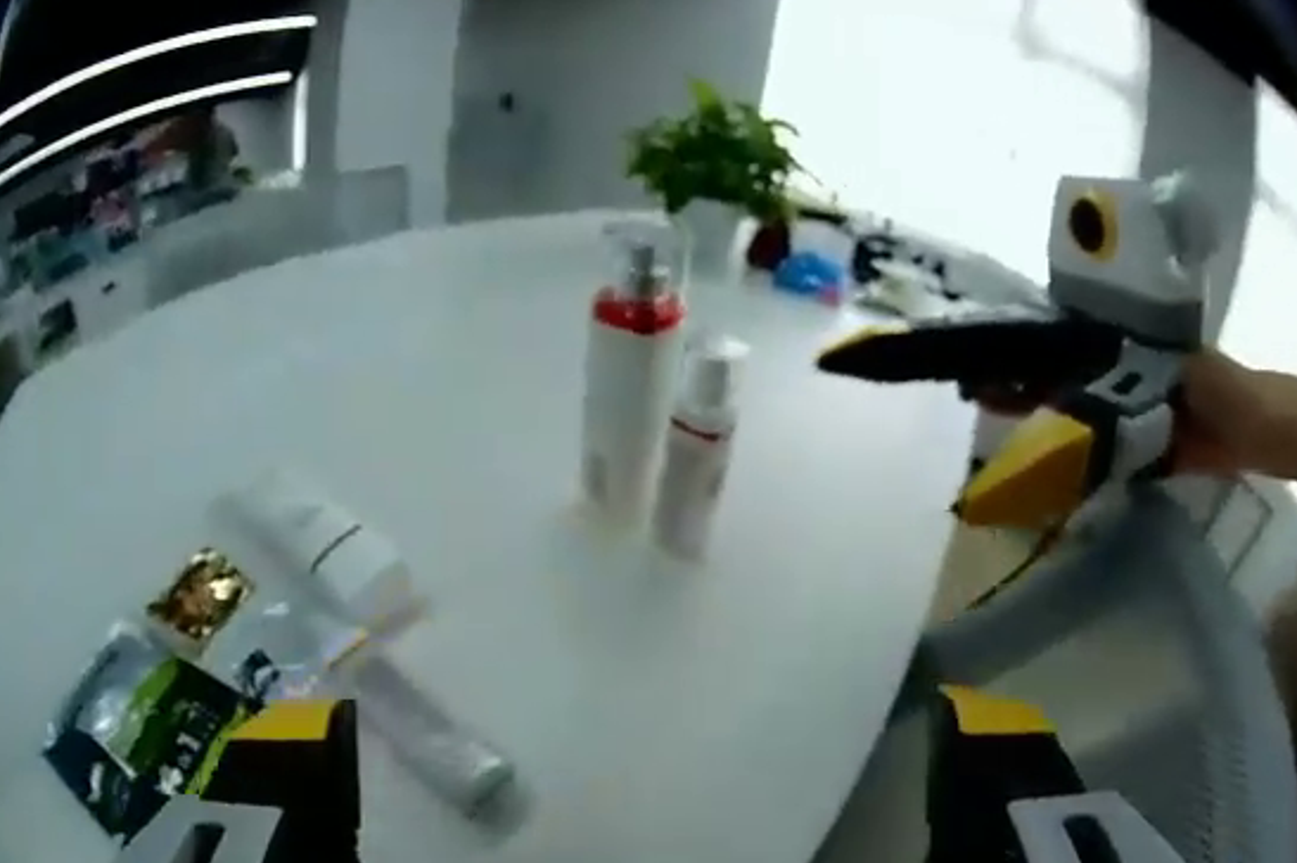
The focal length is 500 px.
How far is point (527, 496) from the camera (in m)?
0.31
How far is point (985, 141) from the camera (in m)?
1.25
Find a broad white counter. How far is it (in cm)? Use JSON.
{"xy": [413, 425], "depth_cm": 35.8}
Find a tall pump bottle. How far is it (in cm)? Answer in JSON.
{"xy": [629, 390], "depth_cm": 24.7}
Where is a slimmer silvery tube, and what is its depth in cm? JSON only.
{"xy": [442, 748], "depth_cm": 15.5}
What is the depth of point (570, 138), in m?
2.34
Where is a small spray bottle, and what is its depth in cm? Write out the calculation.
Position in the image: (695, 449)
Edges: (669, 440), (730, 452)
Span in pixels = √((730 - 669)² + (452 - 440)²) = 62 px
Actual span ≈ 3.0 cm
Distance from the camera = focal length · actual span / span in pixels = 500 · 3.0 / 62 = 24.2 cm
